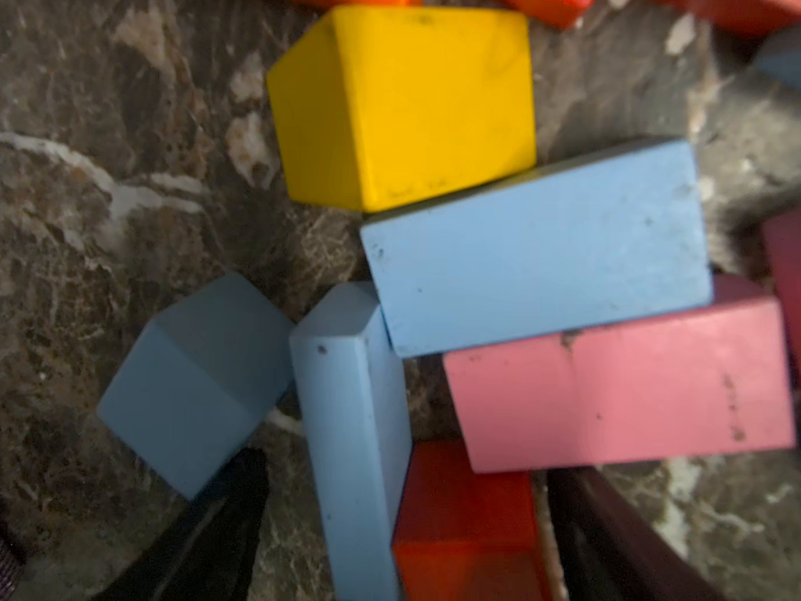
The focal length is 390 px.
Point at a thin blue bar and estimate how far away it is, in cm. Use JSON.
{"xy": [353, 416], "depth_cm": 7.2}
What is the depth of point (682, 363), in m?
0.071
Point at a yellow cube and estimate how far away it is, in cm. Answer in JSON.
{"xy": [402, 103], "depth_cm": 6.3}
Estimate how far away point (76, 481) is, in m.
0.139
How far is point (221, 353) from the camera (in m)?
0.082
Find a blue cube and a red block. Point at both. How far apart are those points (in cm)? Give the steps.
Blue cube: pixel (196, 381), depth ≈ 7.7 cm
Red block: pixel (460, 526), depth ≈ 7.7 cm
Gap in the image plane ≈ 5.9 cm
Depth gap = 7.7 - 7.7 = 0.0 cm
Straight-line distance = √(gap in the image plane² + depth gap²) = √(5.9² + 0.0²) = 5.9 cm
